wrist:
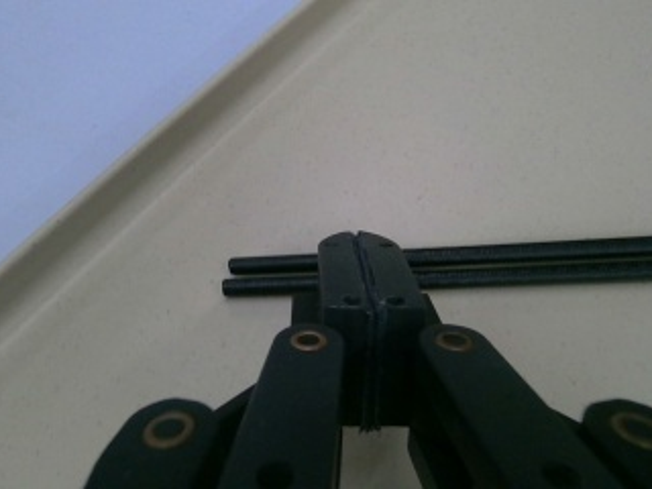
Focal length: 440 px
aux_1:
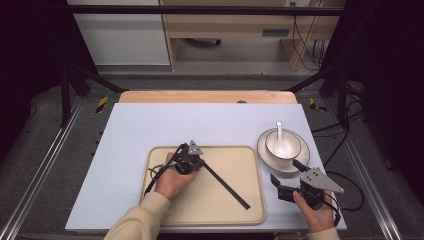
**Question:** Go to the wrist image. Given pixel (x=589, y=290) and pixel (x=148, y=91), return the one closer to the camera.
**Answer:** pixel (x=589, y=290)

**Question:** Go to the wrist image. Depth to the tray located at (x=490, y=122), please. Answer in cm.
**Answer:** 13.4

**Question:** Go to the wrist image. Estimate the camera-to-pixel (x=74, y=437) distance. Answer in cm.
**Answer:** 10.1

